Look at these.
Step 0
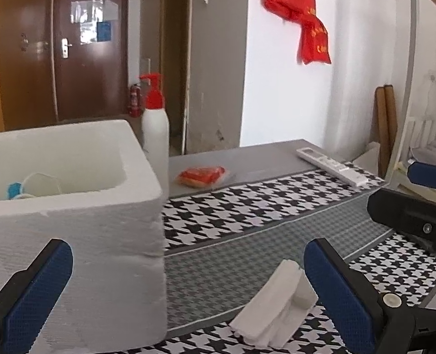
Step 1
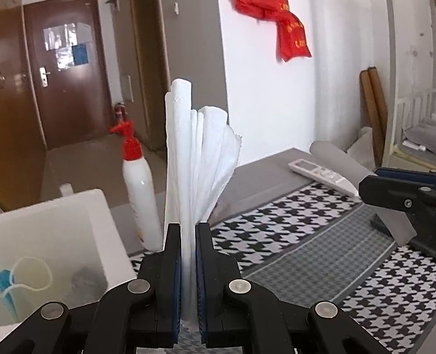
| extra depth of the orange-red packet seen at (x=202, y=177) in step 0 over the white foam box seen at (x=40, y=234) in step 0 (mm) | 357 |
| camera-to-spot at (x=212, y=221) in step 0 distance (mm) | 406 |
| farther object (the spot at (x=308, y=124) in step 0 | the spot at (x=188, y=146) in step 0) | spot at (x=188, y=146) in step 0 |
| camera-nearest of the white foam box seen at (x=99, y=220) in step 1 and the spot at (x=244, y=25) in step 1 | white foam box seen at (x=99, y=220) in step 1 |
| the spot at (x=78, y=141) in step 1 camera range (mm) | 3479 |
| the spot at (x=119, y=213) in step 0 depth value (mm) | 145 |
